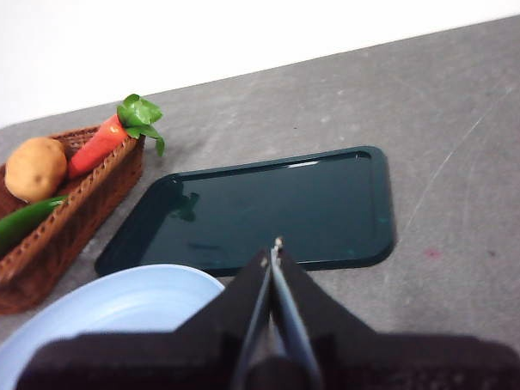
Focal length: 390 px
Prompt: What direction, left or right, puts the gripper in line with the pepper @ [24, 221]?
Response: Left.

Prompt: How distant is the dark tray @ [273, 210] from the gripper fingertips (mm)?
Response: 227 mm.

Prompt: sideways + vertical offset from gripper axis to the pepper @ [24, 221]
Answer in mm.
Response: Left 265 mm, then down 118 mm.

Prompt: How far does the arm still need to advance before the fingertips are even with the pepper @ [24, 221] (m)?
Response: 0.260 m.

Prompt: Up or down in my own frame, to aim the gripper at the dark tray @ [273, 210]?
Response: Down.

